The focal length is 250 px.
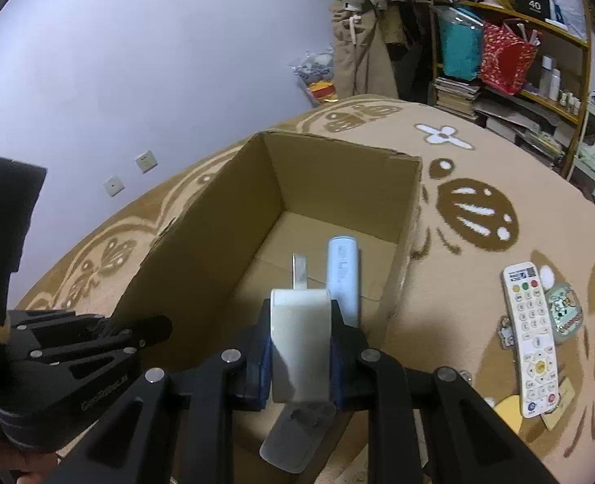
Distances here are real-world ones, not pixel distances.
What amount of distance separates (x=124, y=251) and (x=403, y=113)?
57.4 cm

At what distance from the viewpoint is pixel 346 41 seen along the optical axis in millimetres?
844

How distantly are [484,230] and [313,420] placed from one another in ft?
0.830

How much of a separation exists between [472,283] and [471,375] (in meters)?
0.088

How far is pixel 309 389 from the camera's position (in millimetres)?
89

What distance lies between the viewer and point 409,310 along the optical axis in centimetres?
20.3

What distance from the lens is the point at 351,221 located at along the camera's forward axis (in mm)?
253

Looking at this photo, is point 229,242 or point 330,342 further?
point 229,242

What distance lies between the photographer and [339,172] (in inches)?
8.22

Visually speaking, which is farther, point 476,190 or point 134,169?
point 134,169

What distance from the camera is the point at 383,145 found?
353 millimetres

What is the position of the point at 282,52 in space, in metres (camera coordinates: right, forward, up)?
(-0.077, 0.987, 0.931)

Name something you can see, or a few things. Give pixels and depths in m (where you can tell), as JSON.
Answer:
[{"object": "rug", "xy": [485, 167], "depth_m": 0.285}, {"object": "white plug adapter", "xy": [298, 339], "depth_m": 0.093}, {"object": "white remote", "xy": [530, 339]}]

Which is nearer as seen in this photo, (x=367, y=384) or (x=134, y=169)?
(x=367, y=384)

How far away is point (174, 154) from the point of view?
105.6 cm

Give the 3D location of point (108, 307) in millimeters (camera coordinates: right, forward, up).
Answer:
(-252, 261, -87)

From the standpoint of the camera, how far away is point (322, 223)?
0.274 meters

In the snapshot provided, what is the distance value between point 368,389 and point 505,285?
0.209 meters
